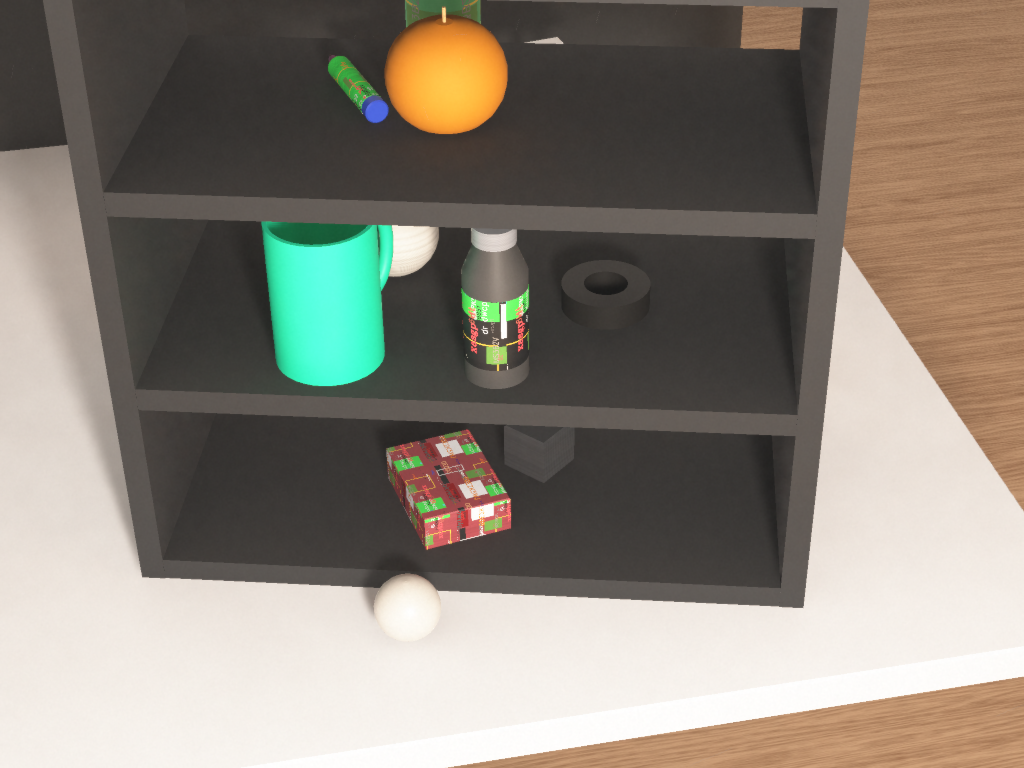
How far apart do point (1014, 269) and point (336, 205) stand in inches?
77.52

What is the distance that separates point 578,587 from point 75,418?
47.0cm

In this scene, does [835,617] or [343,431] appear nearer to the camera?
[835,617]

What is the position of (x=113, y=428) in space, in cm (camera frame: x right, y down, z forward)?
(-32.9, 3.7, 149.7)

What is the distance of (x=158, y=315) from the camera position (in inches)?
51.08

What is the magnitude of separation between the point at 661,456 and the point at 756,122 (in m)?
0.314

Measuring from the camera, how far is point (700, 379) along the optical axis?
1.247 m

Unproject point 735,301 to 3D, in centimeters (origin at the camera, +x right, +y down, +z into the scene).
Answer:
(16.4, -6.0, 132.7)

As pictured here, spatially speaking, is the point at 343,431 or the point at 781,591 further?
the point at 343,431

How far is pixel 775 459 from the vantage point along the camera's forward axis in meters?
1.400

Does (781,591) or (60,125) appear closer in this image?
(781,591)

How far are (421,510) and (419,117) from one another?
0.305 m

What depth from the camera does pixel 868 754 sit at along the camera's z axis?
2.050 meters

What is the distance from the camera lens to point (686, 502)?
1382 mm

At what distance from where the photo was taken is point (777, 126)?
1219 mm

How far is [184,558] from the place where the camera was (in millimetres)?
1335

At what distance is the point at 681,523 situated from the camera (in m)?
1.361
